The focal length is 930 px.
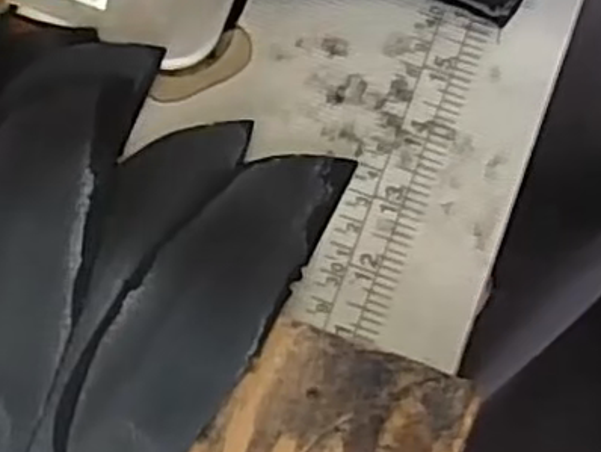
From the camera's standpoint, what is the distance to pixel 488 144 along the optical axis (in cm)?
32.7

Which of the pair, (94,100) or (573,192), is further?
(573,192)

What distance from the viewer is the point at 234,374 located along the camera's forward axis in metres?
0.31

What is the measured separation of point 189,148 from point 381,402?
4.32 inches

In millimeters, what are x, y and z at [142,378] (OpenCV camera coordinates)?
(-51, 50, 305)

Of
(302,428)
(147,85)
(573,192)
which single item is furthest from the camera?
(573,192)

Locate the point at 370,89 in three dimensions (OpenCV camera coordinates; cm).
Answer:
(2.5, -4.8, 33.3)

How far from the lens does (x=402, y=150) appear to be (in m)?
0.33

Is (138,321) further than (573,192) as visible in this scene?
No

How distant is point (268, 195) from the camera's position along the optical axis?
1.063 feet

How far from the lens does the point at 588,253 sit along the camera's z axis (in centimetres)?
45.2

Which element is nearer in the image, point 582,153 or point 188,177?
point 188,177

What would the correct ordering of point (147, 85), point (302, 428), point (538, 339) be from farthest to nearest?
1. point (538, 339)
2. point (147, 85)
3. point (302, 428)

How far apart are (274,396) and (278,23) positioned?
133 mm

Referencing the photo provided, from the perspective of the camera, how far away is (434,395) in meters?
0.31

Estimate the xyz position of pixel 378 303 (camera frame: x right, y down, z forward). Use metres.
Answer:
(0.027, 0.026, 0.318)

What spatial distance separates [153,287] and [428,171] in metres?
0.10

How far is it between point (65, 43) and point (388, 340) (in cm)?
15.1

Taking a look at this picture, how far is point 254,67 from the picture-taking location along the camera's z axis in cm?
33.6

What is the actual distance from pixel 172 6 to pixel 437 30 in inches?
3.72

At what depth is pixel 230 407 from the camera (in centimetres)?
30.6

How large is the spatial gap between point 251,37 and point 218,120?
33 mm

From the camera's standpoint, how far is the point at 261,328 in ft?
1.02
